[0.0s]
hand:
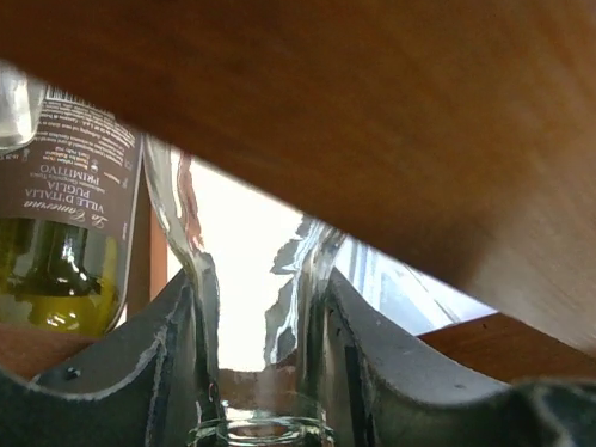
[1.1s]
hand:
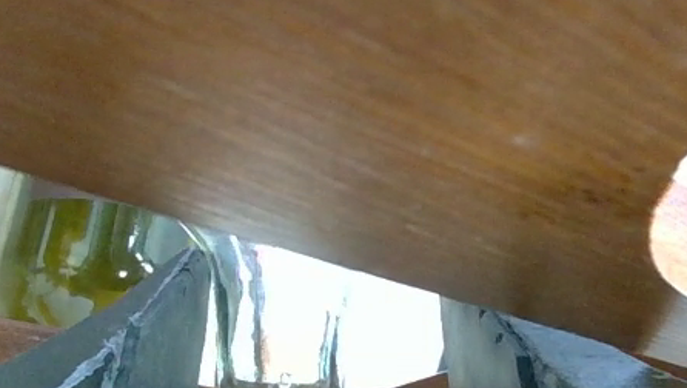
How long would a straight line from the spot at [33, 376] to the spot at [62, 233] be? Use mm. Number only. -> 146
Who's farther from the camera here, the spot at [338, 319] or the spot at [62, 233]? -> spot at [62, 233]
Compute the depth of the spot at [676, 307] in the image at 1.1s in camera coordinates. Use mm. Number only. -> 70
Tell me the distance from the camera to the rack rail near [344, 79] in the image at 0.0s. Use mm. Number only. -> 41
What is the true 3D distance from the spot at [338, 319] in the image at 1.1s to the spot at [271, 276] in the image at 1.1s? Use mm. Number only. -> 16
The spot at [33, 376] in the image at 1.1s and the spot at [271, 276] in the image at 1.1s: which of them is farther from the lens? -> spot at [271, 276] in the image at 1.1s
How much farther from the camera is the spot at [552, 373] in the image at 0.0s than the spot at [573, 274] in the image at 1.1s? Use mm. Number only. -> 68
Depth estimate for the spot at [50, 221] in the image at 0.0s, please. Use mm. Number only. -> 189
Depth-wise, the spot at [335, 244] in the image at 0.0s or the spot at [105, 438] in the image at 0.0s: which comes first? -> spot at [105, 438] in the image at 0.0s
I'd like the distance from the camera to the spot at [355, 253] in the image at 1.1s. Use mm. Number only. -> 63
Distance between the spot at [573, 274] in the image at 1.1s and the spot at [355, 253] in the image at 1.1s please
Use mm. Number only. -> 21
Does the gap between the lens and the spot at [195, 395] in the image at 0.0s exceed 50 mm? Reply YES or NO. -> YES
